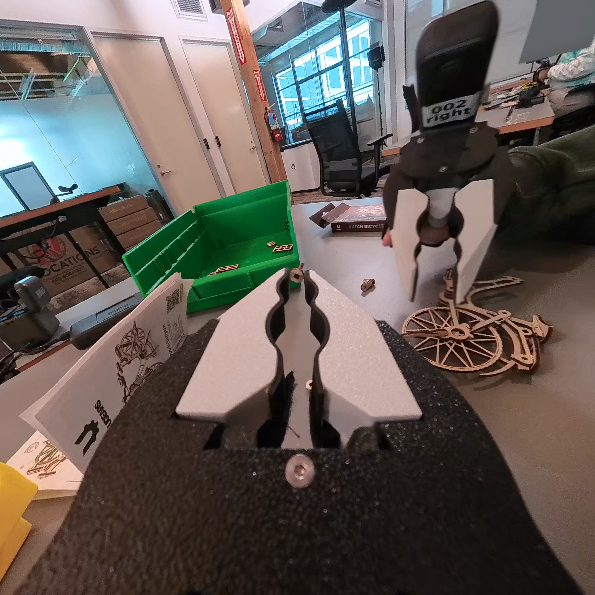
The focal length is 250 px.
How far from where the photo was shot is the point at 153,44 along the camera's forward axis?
3.32 m

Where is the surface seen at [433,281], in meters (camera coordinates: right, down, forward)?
(0.151, -0.018, 0.278)

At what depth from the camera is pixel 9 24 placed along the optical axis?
2388 mm

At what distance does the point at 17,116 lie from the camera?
2540mm

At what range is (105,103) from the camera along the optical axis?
3.07 m

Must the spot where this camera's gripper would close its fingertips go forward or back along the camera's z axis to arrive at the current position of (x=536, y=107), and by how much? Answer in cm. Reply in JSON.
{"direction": "forward", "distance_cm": 123.3}

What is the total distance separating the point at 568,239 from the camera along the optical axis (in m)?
0.28

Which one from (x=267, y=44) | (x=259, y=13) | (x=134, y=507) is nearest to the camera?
(x=134, y=507)

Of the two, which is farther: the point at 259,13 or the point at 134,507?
the point at 259,13

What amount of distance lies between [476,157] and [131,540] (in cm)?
28.1

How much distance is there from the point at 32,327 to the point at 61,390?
350 mm

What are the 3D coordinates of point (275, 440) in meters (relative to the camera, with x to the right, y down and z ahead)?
(-0.015, 0.099, 0.172)

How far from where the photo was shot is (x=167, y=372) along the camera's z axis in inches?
2.91

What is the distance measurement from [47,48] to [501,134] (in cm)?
433.1

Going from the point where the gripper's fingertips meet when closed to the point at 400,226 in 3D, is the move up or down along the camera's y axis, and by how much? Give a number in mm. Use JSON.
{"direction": "up", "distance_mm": 46}

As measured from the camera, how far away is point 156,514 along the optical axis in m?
0.04

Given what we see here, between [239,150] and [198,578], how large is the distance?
539.9 centimetres

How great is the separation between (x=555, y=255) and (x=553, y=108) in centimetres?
276.8

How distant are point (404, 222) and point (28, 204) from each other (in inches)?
103.41

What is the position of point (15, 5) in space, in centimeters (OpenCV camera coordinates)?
(-267.6, -277.6, 237.0)

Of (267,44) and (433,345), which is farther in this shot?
(267,44)

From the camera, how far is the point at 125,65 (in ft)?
10.24

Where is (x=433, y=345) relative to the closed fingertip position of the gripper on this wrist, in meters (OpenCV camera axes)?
(0.111, 0.054, 0.052)

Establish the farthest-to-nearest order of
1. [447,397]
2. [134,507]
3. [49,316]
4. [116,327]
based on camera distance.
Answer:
1. [49,316]
2. [116,327]
3. [447,397]
4. [134,507]

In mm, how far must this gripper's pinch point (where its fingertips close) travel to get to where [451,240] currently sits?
293

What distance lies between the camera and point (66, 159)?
2.86 metres
